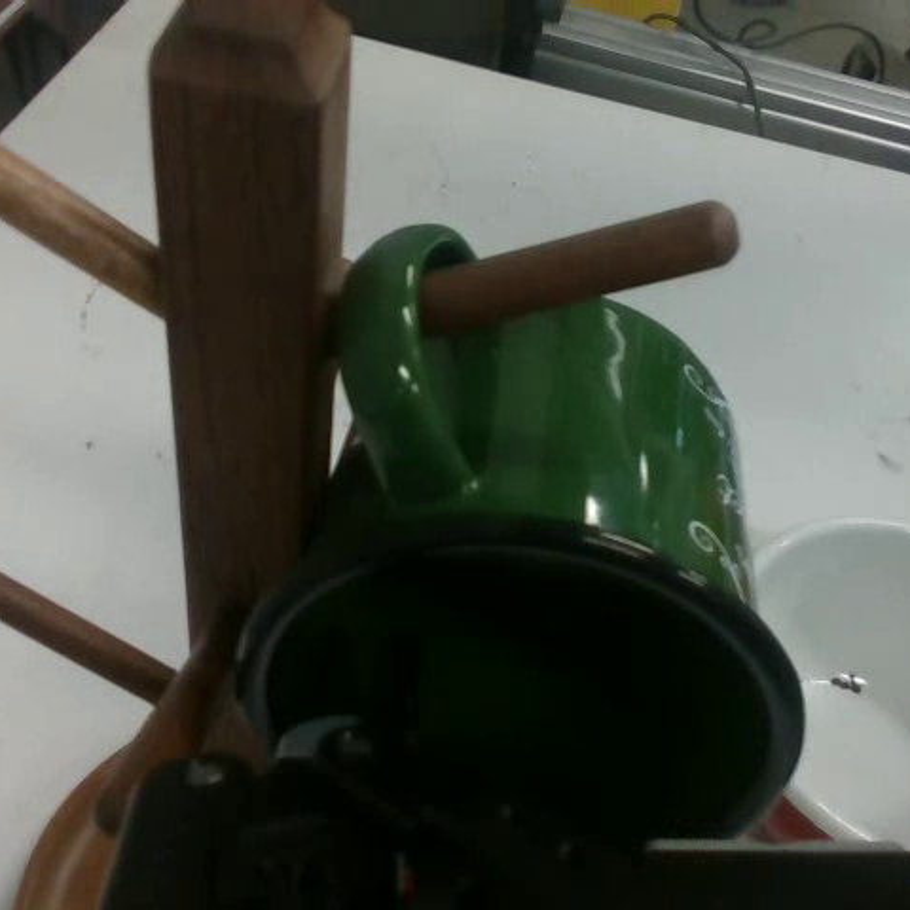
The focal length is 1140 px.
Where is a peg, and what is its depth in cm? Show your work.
Pixel: (582, 266)
Endpoints: (421, 307), (737, 228)
Size in the image = √((737 − 421)² + (307 − 228)²) = 326 px
Real size ≈ 4.6 cm
Distance from the camera = focal length × real size ÷ size in the image = 1140 × 4.6 ÷ 326 = 16.1 cm
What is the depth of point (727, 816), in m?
0.193
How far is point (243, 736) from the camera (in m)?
0.244
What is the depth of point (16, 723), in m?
0.419
